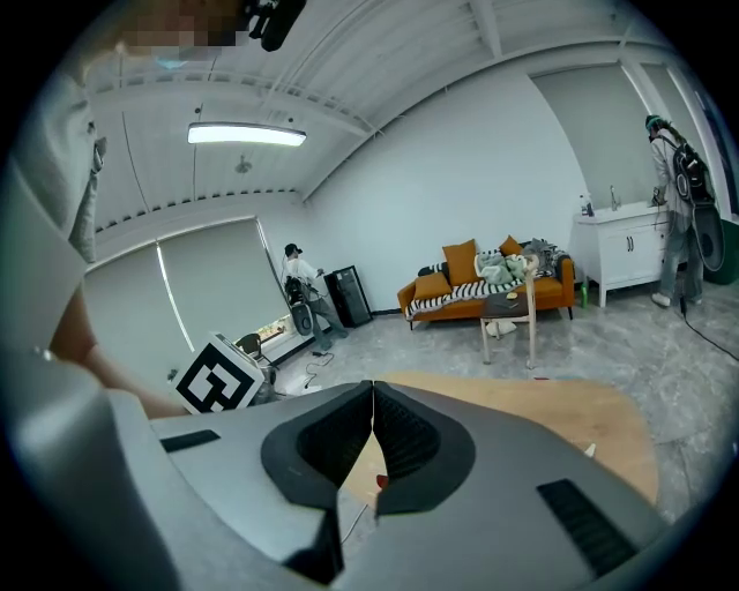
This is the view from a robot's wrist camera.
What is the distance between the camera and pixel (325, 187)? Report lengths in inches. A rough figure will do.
approx. 111 in

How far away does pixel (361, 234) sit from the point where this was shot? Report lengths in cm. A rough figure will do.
approx. 272 cm

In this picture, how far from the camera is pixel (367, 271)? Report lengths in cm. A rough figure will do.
approx. 292 cm

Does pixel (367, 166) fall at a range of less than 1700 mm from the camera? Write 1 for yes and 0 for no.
0

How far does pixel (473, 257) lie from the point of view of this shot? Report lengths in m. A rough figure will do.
approx. 1.76 m

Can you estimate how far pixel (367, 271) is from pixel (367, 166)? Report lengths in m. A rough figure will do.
approx. 1.66 m

